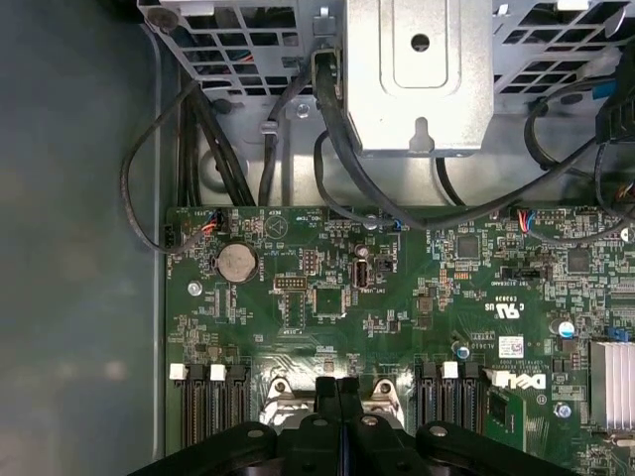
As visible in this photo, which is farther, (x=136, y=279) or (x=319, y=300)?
(x=319, y=300)

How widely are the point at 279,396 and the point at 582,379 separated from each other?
160 millimetres

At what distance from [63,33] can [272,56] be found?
8.0 cm

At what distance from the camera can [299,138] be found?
22.7cm

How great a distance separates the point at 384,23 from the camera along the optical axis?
5.12 inches

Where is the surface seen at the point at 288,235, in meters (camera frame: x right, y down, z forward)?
(-0.014, -0.004, 0.212)

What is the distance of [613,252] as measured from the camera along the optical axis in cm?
20.6

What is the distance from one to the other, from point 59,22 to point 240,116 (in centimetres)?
10.9

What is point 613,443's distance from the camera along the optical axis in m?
0.203

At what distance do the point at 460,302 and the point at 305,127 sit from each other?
0.426 feet

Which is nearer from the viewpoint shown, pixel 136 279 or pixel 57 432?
pixel 57 432

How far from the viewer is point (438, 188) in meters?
0.223

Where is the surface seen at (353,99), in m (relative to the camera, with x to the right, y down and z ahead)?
(0.013, -0.047, 0.130)

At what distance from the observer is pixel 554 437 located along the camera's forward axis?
0.205 m

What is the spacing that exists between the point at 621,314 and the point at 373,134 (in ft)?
0.581

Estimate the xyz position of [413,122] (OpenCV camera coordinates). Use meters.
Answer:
(0.032, -0.039, 0.129)

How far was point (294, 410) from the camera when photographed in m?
0.201

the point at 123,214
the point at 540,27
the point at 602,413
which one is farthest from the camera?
the point at 602,413

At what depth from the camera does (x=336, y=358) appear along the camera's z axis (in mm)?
209

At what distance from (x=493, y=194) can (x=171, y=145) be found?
0.604 ft

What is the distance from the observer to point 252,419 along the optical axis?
209 mm

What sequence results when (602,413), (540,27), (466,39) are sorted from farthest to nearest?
(602,413) → (540,27) → (466,39)
